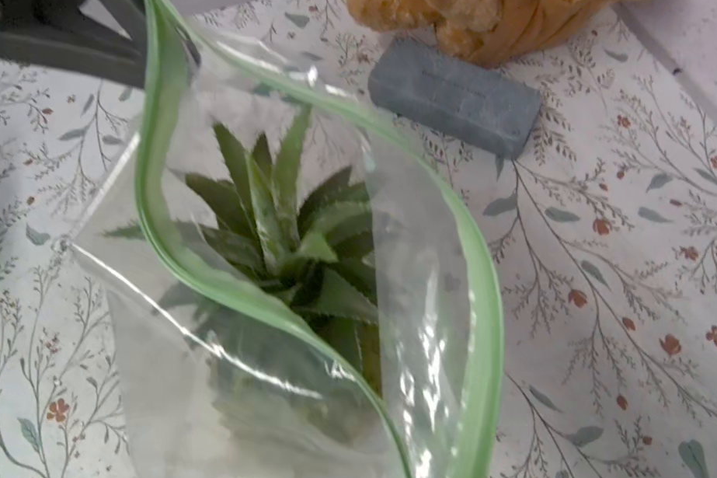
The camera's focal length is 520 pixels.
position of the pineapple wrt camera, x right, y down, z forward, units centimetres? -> (-2.1, 0.1, 20.1)
